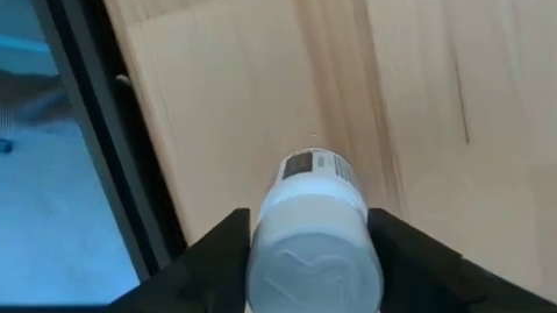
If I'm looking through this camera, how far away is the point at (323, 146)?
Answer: That's 13.8 cm.
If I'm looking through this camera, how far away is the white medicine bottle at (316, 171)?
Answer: That's 10.0 cm.
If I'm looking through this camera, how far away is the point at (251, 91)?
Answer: That's 13.8 cm.
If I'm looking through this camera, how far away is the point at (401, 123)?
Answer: That's 13.1 cm.
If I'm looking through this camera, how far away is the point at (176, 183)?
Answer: That's 15.2 cm.
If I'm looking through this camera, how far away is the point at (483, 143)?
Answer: That's 12.8 cm.
